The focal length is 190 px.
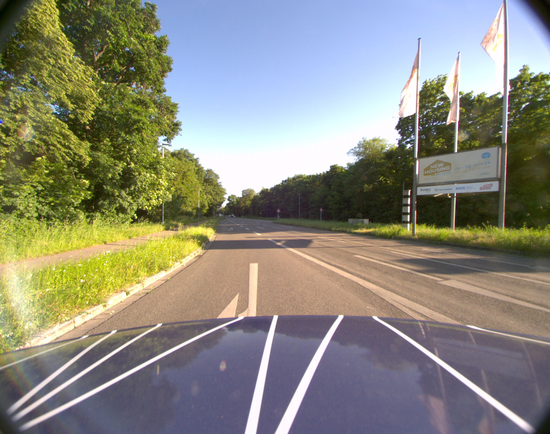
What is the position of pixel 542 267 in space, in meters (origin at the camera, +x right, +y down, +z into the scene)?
(8.04, 1.45, 5.83)

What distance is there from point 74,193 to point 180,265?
9.28 metres

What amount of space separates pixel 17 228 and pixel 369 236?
17657 mm

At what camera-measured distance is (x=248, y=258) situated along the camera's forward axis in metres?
7.72

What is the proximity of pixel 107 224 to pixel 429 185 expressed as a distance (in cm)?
1941

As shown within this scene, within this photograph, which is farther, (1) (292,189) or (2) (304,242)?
(1) (292,189)

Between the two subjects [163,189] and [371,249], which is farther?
[163,189]

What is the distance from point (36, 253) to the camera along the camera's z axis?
21.8ft

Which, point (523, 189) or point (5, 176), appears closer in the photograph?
point (5, 176)

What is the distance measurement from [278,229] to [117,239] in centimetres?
1419

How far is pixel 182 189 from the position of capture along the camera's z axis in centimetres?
4239

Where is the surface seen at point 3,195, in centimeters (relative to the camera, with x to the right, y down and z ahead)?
(-1180, -104, 838)

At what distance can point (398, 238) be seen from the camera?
11496 mm

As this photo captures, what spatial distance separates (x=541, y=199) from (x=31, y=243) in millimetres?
38446

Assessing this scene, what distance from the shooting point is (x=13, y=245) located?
22.1 feet

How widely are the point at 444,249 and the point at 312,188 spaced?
57.0 m

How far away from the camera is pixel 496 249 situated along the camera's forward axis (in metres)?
7.42

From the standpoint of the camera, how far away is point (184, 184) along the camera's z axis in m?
46.4

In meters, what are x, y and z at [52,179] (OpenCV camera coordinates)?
(-11.34, -2.00, 9.79)

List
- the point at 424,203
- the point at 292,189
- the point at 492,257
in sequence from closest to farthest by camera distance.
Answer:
the point at 492,257, the point at 424,203, the point at 292,189

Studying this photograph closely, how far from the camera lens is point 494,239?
7.37 meters

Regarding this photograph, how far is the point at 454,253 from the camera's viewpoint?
7.99 meters

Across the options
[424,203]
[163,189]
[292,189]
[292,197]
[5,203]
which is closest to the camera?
[5,203]
